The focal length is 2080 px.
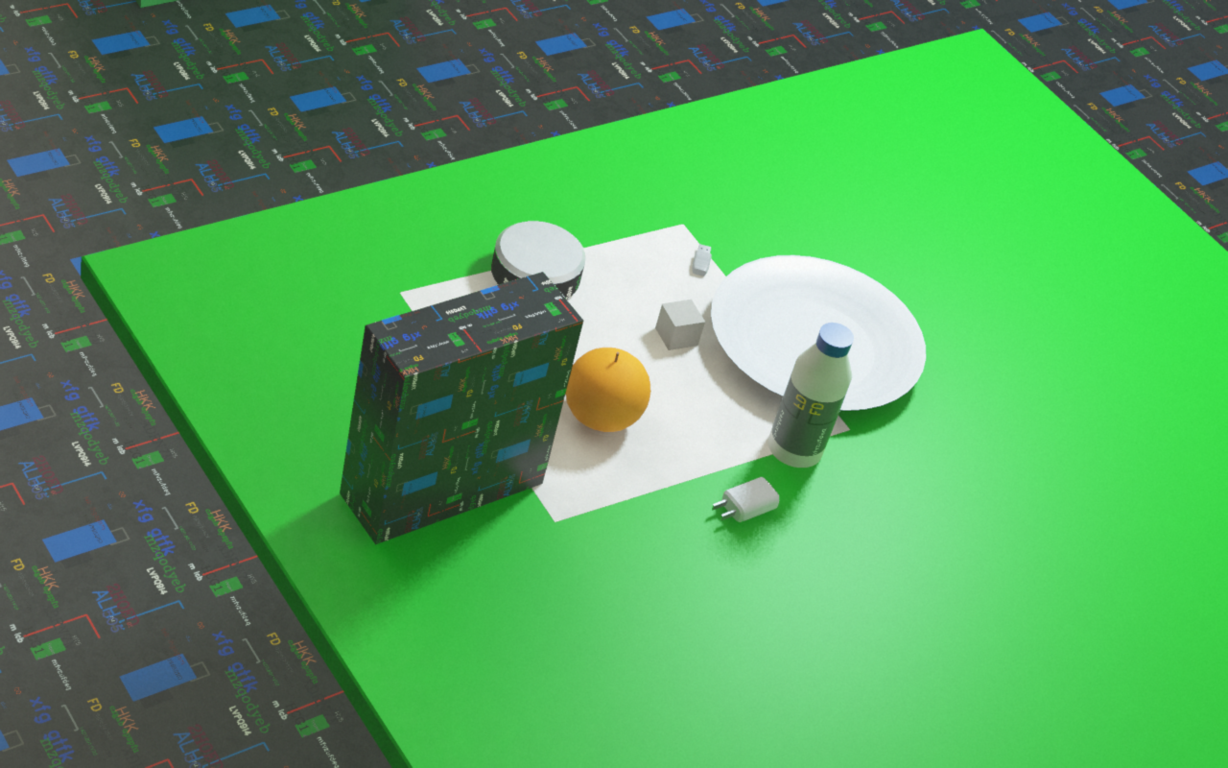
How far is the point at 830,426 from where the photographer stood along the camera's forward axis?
181.6 cm

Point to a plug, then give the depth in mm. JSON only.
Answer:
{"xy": [748, 500], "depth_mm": 1777}

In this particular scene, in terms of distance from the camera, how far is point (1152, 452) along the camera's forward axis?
194.7 centimetres

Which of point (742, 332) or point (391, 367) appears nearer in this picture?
point (391, 367)

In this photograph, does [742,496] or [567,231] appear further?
[567,231]

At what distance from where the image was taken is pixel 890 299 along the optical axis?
2.00 m

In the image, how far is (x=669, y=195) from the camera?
207.8cm

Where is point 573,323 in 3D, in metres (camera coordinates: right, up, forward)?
(-0.032, 0.048, 1.630)

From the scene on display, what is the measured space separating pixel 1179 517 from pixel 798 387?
389mm

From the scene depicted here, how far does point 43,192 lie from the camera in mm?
3163

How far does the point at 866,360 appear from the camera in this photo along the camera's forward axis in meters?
1.95

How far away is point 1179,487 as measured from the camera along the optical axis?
1.92 m

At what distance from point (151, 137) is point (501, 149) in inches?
22.31

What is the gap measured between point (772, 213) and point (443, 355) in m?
0.61

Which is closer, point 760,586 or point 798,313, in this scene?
point 760,586

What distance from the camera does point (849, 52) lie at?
3.85 metres

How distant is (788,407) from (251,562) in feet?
3.75

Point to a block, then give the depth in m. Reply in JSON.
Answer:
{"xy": [679, 324], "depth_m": 1.898}

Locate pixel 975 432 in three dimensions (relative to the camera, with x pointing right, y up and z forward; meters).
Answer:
(0.333, -0.045, 1.920)
